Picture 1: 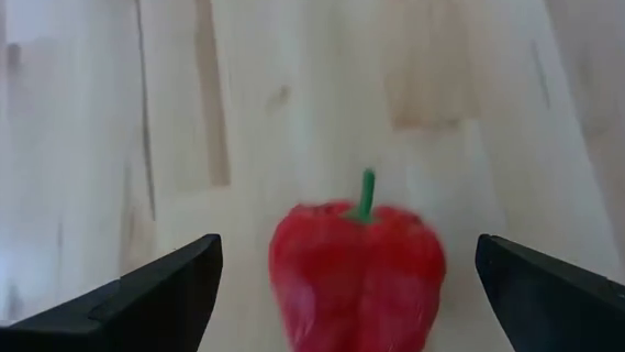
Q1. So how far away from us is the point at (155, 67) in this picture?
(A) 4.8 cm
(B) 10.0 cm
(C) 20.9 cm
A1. C

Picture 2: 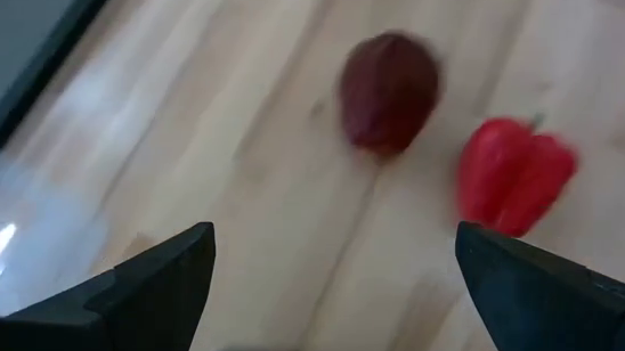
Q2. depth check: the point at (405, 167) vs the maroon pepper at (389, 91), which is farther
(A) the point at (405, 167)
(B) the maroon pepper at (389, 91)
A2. A

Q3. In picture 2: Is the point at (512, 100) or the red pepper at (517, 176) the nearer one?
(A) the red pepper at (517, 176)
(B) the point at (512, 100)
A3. A

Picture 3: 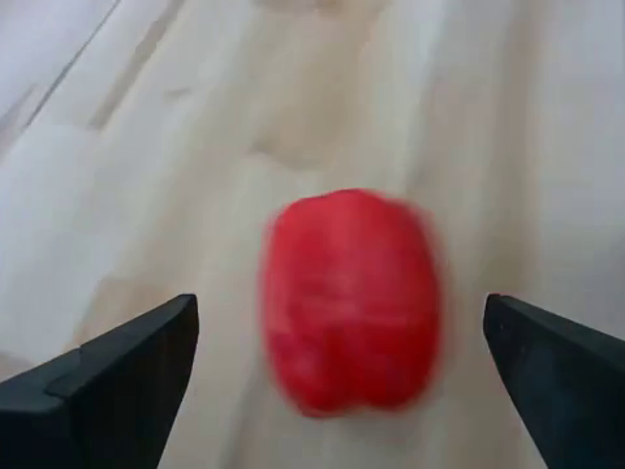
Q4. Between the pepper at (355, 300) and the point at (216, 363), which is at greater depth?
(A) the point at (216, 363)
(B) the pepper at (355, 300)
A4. A

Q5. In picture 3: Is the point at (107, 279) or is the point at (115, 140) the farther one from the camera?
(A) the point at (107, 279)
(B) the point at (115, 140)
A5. B

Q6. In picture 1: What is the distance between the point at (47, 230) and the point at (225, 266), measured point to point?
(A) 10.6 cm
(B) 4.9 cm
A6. A

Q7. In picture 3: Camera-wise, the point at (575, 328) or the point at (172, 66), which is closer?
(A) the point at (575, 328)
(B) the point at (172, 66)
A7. A

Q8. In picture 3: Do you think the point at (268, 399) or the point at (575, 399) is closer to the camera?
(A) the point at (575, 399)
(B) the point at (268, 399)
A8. A

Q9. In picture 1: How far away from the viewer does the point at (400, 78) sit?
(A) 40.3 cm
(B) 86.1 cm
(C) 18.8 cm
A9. C

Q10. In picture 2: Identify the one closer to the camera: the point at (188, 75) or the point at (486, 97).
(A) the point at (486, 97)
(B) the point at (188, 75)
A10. A

